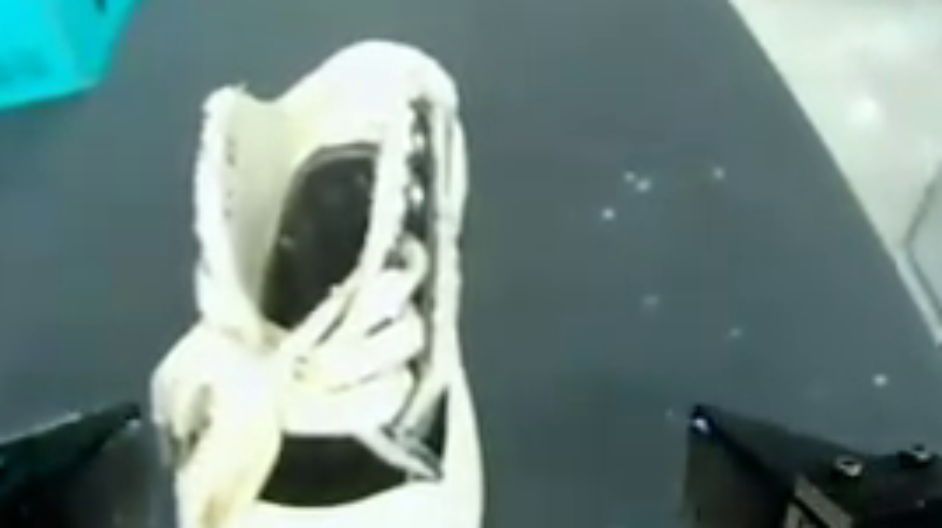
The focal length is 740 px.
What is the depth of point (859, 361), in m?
0.246
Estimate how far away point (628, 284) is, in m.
0.290
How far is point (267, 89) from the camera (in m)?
0.415
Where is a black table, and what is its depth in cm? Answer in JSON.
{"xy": [709, 106], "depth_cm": 36.1}
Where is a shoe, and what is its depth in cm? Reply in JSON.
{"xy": [327, 351], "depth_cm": 19.2}
